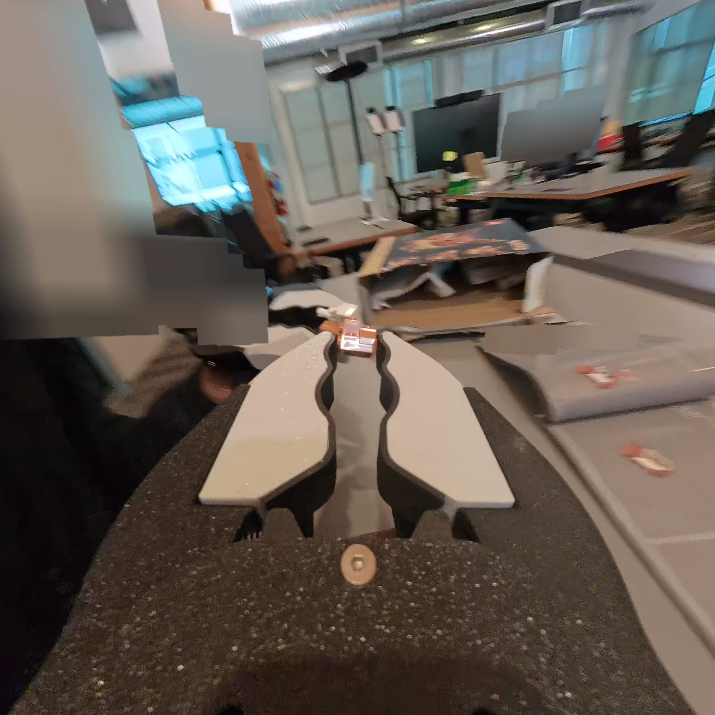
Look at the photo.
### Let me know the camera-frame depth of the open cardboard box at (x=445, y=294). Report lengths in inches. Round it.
19

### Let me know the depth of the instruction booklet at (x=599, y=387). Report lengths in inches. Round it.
9

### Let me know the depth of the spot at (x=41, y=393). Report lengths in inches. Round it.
9

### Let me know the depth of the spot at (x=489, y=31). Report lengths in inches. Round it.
189

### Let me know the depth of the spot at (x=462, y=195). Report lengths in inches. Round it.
128

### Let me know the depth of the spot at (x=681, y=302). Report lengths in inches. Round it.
14

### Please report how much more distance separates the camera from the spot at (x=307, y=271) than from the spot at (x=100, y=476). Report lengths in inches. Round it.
84

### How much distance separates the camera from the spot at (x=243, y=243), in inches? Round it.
80

